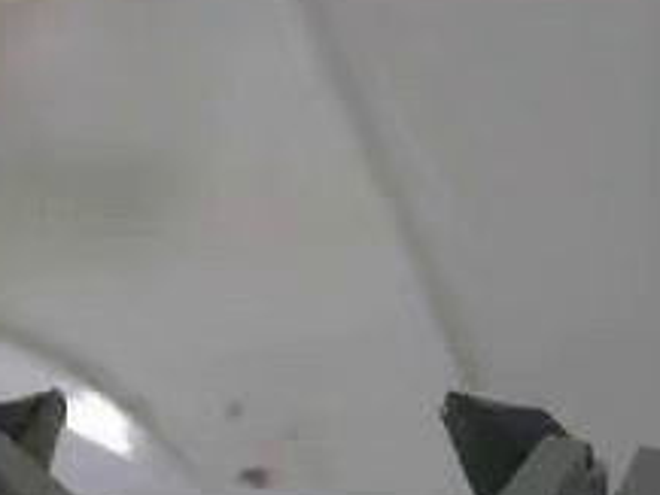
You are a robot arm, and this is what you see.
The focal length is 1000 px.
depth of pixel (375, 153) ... 51.5 cm.
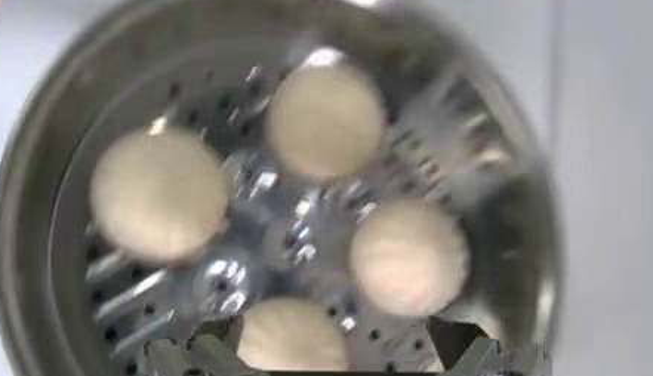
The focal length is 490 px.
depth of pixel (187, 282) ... 28.6 cm.
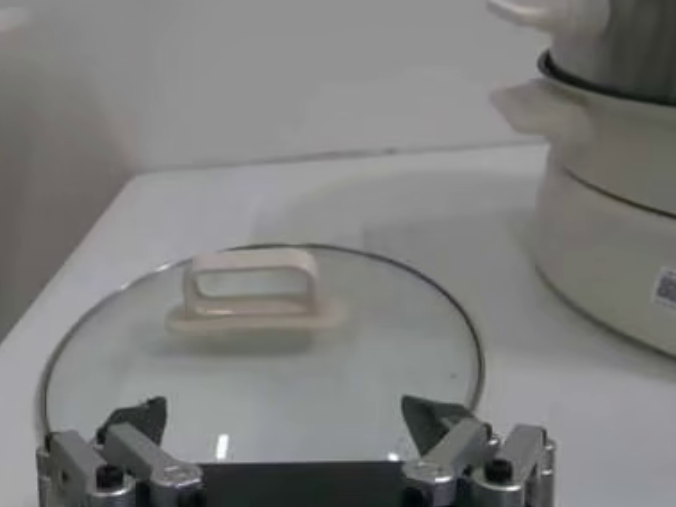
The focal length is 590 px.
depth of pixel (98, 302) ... 44.9 cm.
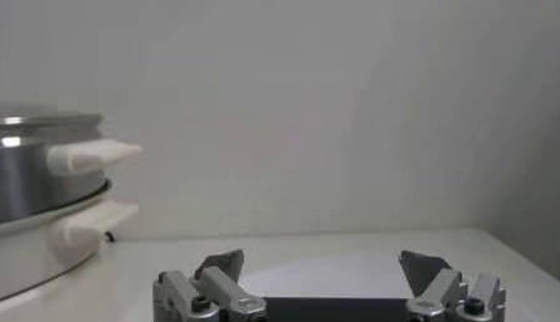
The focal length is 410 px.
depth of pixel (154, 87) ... 68.2 cm.
